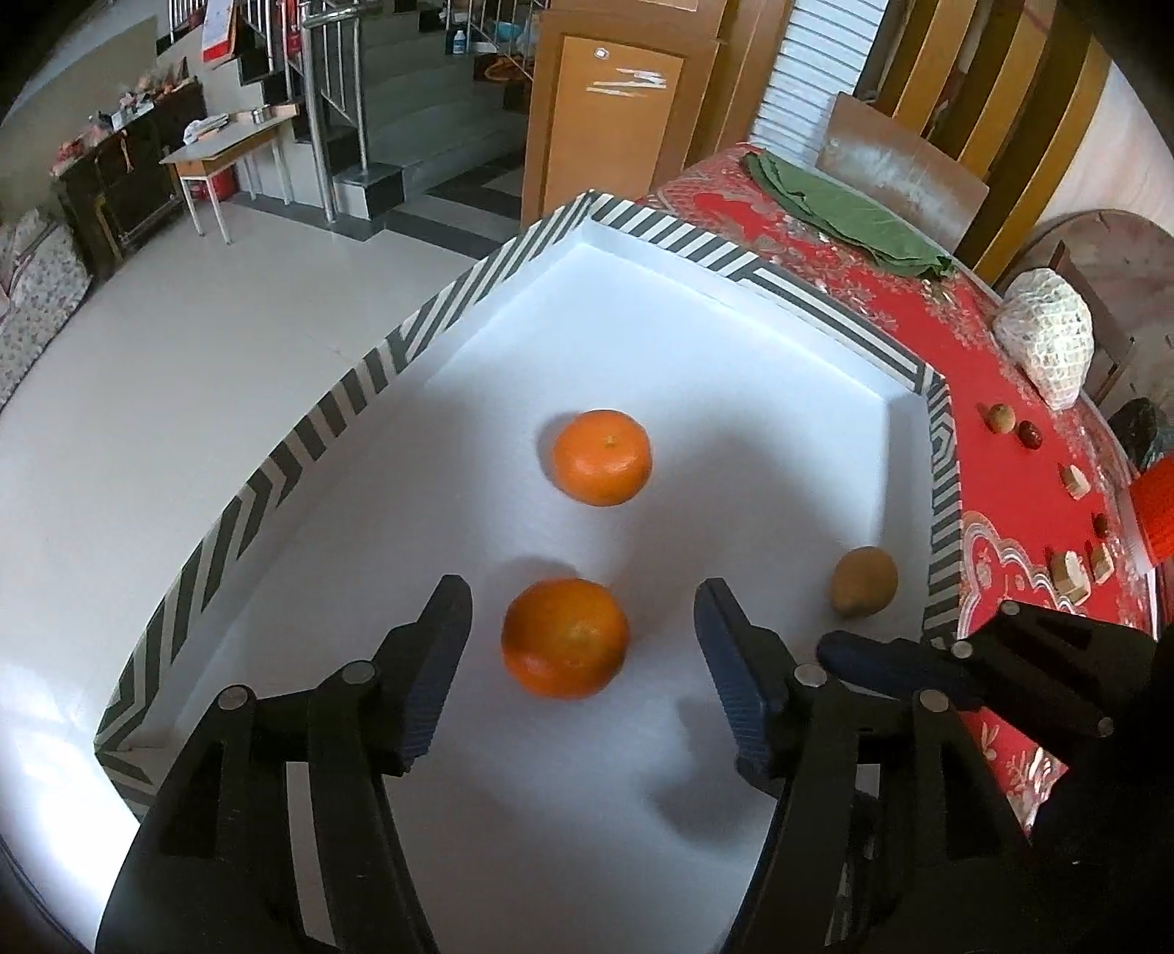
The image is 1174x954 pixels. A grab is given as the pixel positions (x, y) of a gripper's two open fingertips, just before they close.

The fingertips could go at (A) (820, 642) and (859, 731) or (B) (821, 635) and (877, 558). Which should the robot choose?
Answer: B

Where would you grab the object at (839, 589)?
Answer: [[820, 649], [869, 536]]

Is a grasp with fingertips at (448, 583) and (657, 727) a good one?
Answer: Yes

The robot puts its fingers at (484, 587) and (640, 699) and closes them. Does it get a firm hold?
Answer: Yes

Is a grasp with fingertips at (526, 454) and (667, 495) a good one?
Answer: Yes

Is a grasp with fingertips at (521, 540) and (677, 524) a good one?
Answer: No

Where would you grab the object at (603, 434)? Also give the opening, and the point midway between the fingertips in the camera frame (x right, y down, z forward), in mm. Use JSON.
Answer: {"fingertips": [[525, 446], [671, 498]], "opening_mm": 54, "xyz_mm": [6, -2, 156]}

